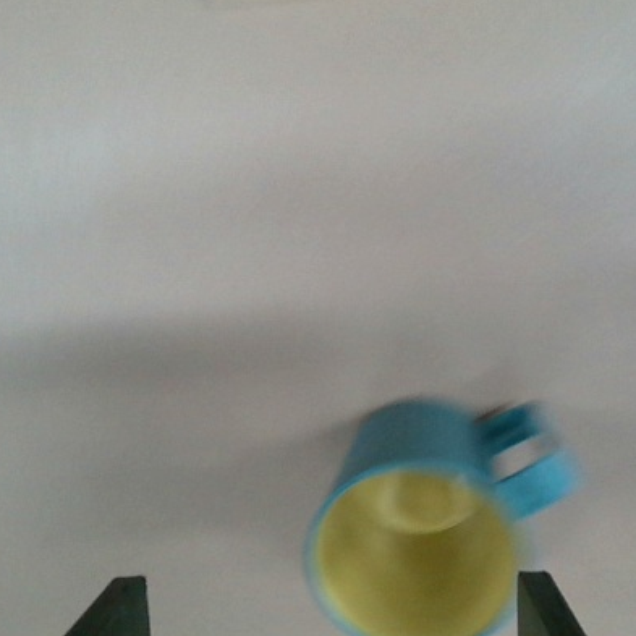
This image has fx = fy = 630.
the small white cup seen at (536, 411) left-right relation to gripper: can't see any small white cup
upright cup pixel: (423, 531)
